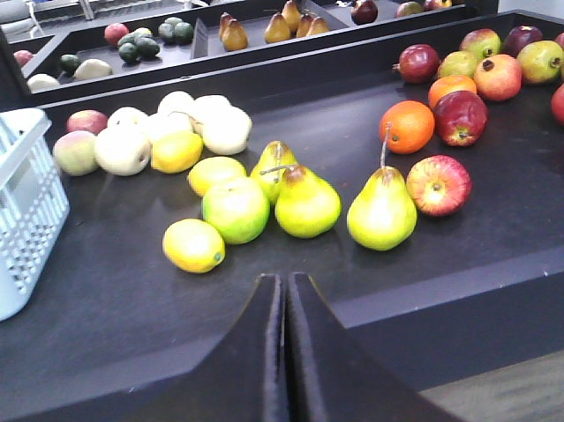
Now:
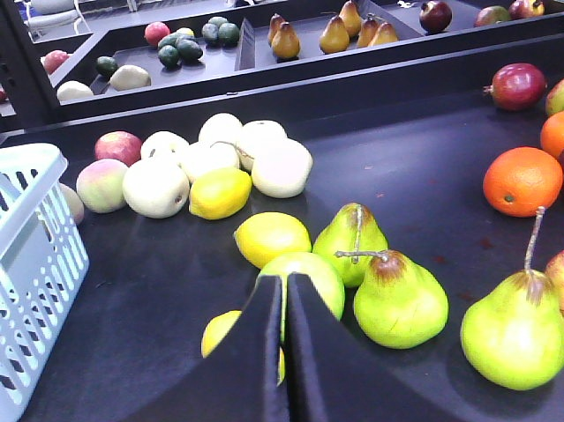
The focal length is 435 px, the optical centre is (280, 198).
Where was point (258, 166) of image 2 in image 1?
[207, 130]
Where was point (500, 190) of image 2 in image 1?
[389, 133]
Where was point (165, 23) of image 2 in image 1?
[124, 24]
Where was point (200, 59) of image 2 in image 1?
[158, 55]
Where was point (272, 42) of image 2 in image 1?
[222, 37]
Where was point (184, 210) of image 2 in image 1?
[147, 168]
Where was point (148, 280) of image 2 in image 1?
[120, 217]
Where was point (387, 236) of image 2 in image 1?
hidden
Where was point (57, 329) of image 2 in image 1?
[48, 250]
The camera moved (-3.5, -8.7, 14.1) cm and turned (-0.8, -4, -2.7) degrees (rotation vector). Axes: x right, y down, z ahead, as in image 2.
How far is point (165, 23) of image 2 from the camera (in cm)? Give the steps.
In image 1: (124, 24)
Lens distortion: small
Without the rotation = (124, 24) rotated by (0.8, 4, 2.7) degrees = (165, 14)
Shift in y = 14 - 23 = -9 px, too small to triangulate
Depth by eye ~ 148.4 cm
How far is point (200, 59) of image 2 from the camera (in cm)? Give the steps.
In image 1: (158, 55)
Lens distortion: small
Without the rotation = (158, 55) rotated by (0.8, 4, 2.7) degrees = (197, 46)
Shift in y = 46 - 59 = -13 px
Pixels from centre = 46 - 198 = -152 px
Depth = (focal length * move down - pixels from centre * move ahead) / shift = (435 * (-8.7) - (-152) * 14.1) / (-13) = (-3784.5 - (-2143.2)) / (-13) = -1641.3 / (-13) = 126.3 cm
